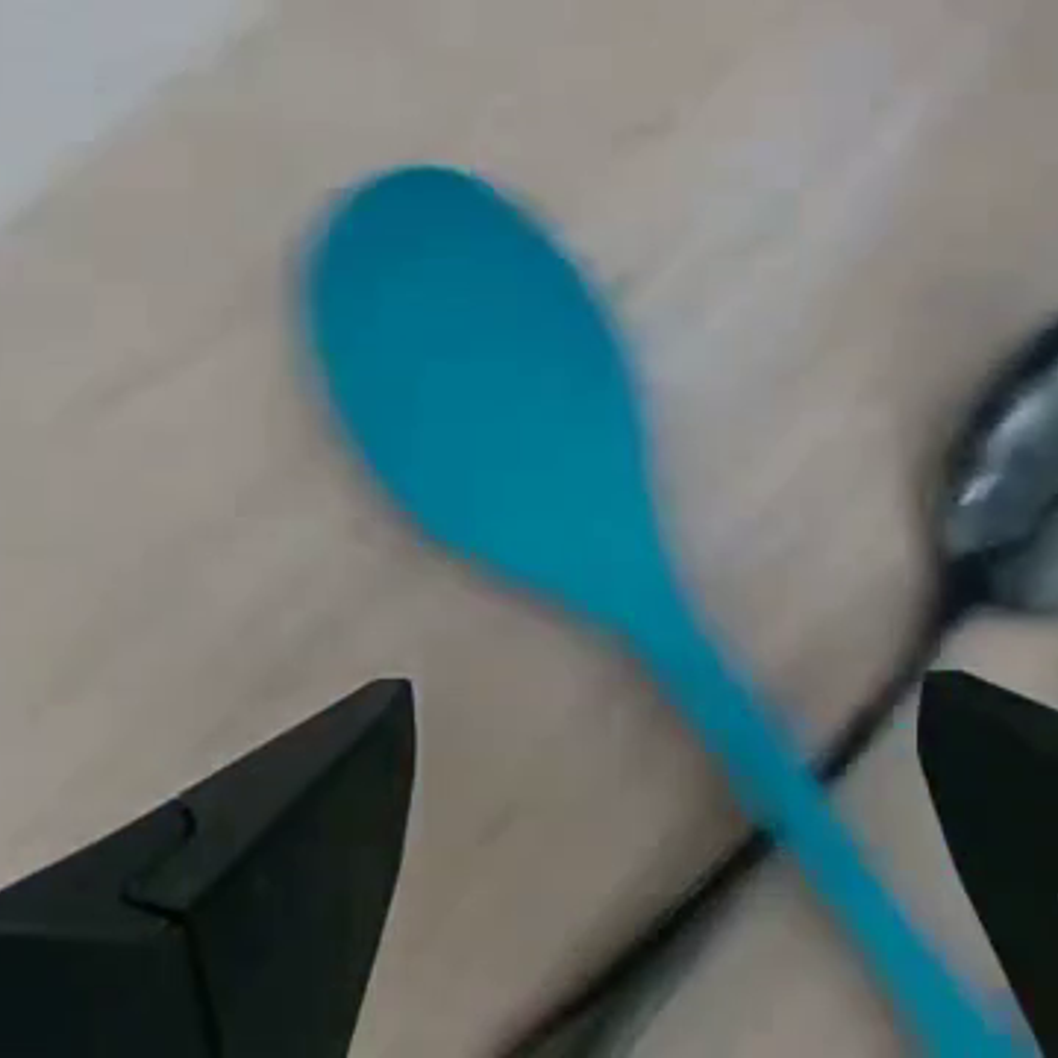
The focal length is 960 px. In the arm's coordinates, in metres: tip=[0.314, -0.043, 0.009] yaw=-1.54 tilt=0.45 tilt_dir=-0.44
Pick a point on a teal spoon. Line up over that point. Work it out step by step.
Teal spoon: at (565, 559)
Where the gripper would land: (617, 688)
Error right in the image ≈ -0.006 m
Error up in the image ≈ 0.017 m
Image right, in the arm's axes = (cos(yaw), sin(yaw)) = (cos(-1.54), sin(-1.54)) = (0.031, -1.000)
Image up, in the arm's axes = (-sin(yaw), cos(yaw)) = (1.000, 0.031)
Move = error right × image right + error up × image up = -0.006 × (0.031, -1.000) + 0.017 × (1.000, 0.031) = (0.017, 0.007) m
New position = tip + move = (0.314, -0.043) + (0.017, 0.007) = (0.331, -0.036) m
Distance to move = √(0.017² + 0.007²) = 0.018 m
Lined up before the move (within 0.02 m)? 0.018 < 0.02, so yes
